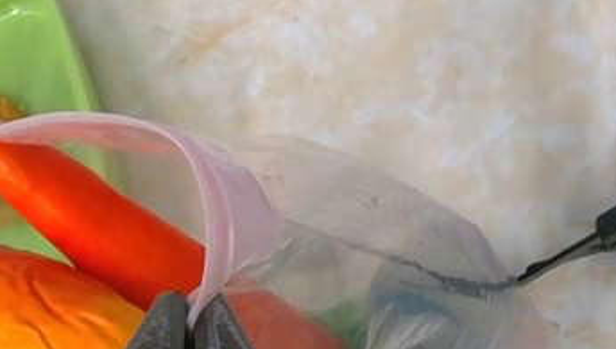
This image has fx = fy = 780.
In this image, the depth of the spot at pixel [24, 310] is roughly 18.7 cm.
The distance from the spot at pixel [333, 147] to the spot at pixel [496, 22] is 12.5 cm.
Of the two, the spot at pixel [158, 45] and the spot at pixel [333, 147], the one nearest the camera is the spot at pixel [333, 147].
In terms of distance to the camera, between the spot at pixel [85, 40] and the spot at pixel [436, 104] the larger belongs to the spot at pixel [85, 40].
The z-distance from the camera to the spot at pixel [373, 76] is 50.7 cm.
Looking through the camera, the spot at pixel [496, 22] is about 49.5 cm away.
